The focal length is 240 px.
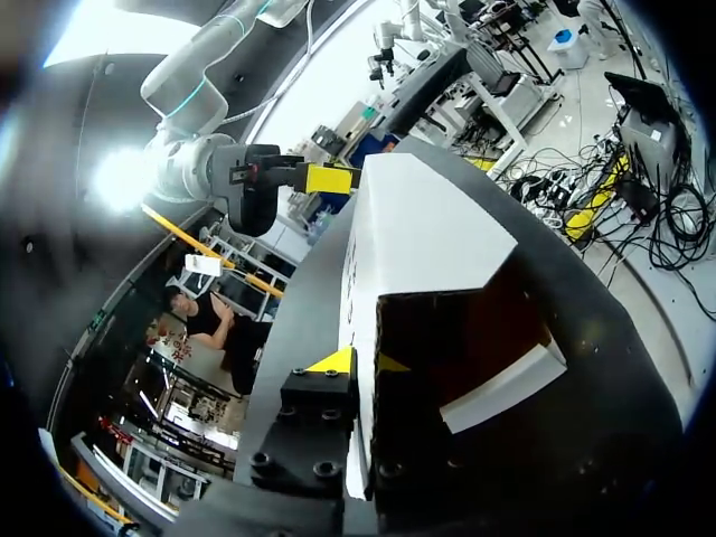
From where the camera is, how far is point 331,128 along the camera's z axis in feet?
13.59

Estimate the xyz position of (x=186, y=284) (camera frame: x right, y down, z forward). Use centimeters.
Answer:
(-236.7, 29.6, 258.4)

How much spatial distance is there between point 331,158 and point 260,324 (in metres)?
3.65

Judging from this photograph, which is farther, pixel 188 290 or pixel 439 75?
pixel 188 290

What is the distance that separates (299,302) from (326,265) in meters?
0.12

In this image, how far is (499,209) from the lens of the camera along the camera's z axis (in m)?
0.17

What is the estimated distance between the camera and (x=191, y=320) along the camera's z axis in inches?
62.08

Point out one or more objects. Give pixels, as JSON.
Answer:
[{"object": "box", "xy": [415, 236]}]

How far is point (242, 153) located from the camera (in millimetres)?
219

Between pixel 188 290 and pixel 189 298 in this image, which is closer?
pixel 189 298

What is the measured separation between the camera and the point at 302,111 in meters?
3.93

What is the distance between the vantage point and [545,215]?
0.83m

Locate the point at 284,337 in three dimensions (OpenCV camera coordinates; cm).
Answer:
(-17.3, 17.1, 50.7)

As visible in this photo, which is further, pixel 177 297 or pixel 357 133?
pixel 357 133

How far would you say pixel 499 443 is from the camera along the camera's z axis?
0.252 feet

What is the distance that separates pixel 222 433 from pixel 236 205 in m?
5.28

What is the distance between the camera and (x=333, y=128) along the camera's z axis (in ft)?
13.59

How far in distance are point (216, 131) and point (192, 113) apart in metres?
4.82
